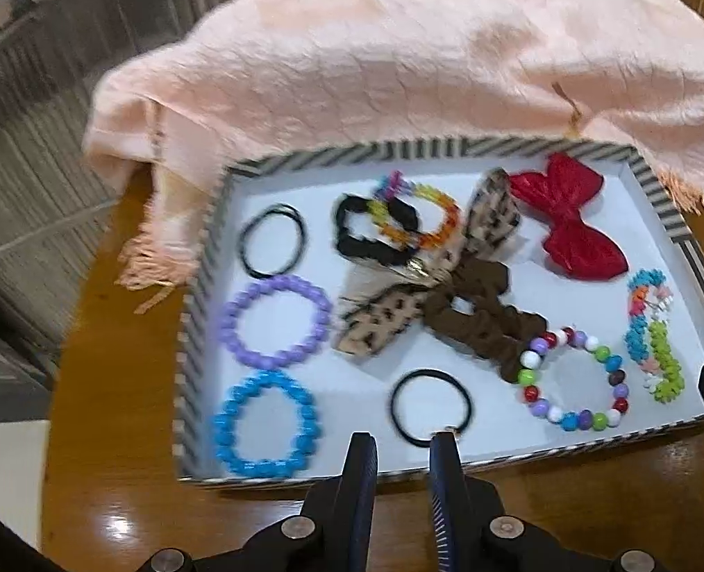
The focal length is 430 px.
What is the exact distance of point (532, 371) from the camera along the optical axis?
0.208 meters

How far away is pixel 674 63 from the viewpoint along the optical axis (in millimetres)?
247

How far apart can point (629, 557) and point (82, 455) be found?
301 millimetres

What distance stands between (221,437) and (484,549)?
182mm

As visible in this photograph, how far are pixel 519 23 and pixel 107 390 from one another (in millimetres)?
440

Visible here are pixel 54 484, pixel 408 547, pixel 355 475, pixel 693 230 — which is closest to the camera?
pixel 355 475

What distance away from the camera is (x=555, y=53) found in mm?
305

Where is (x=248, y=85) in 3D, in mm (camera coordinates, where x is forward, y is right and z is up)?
(303, -84, 159)

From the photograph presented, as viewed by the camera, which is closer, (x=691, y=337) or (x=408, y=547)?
(x=408, y=547)

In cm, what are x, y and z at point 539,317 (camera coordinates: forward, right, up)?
(22.5, 10.6, -1.6)

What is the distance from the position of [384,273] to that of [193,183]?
16.1 centimetres

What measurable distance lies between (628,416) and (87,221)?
37.83 inches

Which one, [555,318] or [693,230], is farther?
[693,230]

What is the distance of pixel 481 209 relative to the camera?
23.9 cm

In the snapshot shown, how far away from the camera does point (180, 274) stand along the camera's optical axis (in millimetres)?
302

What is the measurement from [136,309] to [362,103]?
234 millimetres

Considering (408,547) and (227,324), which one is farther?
(227,324)

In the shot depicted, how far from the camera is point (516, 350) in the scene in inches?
8.50

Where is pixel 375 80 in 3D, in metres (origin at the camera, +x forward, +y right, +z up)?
(0.299, 0.013, 0.157)

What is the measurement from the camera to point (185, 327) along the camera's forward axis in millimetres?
225

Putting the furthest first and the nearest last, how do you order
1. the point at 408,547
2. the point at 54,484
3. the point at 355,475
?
the point at 54,484
the point at 408,547
the point at 355,475

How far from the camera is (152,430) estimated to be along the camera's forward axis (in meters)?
0.236

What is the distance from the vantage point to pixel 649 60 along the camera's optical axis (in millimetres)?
257
